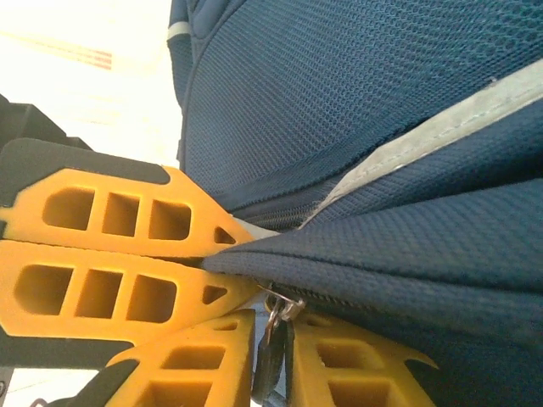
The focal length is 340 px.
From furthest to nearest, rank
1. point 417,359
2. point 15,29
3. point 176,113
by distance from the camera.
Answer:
point 15,29
point 176,113
point 417,359

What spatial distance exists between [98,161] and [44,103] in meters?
0.61

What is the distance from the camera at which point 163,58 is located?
43.3 centimetres

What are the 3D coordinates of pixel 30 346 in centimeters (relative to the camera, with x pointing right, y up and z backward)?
(-5.0, -3.0, -6.9)

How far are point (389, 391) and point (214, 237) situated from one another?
0.05 metres

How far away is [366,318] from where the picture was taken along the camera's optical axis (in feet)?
0.25

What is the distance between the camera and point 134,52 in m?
0.51

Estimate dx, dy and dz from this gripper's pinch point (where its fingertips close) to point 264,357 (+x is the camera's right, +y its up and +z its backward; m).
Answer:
(-0.002, -0.004, 0.013)

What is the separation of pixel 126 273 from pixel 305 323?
0.04 m

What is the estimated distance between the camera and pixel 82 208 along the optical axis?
8.8 cm

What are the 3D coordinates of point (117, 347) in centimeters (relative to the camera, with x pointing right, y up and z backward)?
(-3.4, -3.2, -7.3)

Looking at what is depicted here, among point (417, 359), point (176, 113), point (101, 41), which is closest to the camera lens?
point (417, 359)

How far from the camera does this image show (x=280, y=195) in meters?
0.14

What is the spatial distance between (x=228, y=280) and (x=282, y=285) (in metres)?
0.01

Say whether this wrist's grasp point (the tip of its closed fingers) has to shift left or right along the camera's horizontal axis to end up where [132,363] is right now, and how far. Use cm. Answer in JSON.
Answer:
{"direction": "left", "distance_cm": 2.7}

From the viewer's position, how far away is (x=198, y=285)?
0.268 ft

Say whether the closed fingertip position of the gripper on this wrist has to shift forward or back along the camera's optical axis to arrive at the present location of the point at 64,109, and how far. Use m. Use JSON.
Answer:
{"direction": "forward", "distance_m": 0.494}

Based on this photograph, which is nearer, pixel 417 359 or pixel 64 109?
pixel 417 359

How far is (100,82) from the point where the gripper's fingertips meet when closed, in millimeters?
657

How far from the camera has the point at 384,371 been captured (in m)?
0.06

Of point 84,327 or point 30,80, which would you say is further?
point 30,80

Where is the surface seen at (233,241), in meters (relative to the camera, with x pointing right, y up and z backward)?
(-0.010, -0.011, -0.091)

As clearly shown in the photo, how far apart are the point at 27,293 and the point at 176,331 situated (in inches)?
1.33

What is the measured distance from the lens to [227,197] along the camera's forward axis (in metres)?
0.17

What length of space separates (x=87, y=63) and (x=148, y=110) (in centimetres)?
23.2

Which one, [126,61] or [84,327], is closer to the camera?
[84,327]

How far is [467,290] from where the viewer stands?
4.9 centimetres
